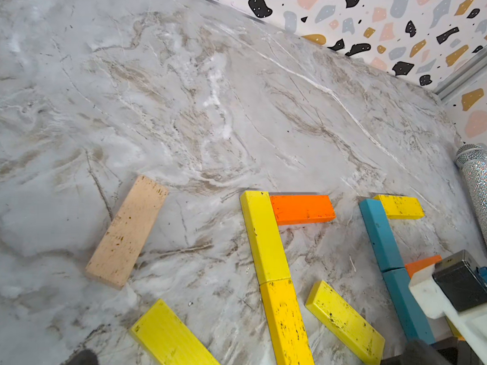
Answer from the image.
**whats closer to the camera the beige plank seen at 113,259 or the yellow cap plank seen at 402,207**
It looks like the beige plank is nearer.

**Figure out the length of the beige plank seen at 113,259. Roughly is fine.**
It comes to about 87 mm.

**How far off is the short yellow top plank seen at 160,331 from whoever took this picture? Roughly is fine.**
It's roughly 214 mm from the lens.

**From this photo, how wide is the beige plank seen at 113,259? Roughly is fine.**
Something like 30 mm.

